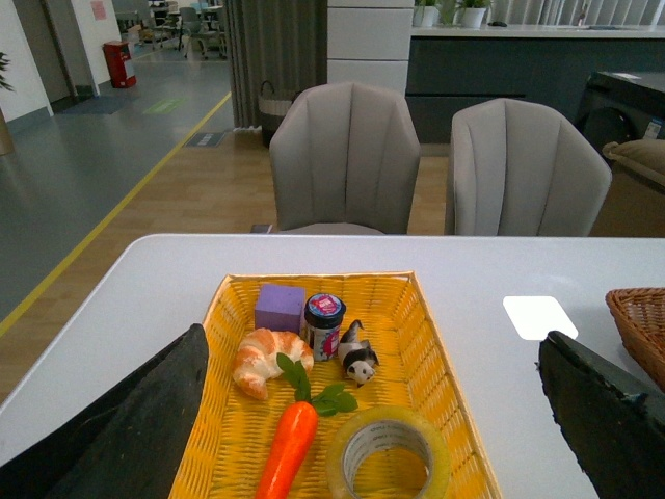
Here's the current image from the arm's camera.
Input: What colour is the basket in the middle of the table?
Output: The basket is yellow-orange.
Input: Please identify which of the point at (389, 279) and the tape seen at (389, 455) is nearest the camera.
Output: The tape seen at (389, 455)
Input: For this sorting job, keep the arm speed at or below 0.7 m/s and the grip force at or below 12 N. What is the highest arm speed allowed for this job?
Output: The highest arm speed allowed is 0.7 m/s.
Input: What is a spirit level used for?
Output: A spirit level is used to check whether a surface is truly horizontal or vertical.
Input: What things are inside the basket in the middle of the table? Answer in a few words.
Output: Block, jar, croissant, toy panda, carrot, tape roll
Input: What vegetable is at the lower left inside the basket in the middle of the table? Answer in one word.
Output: Carrot
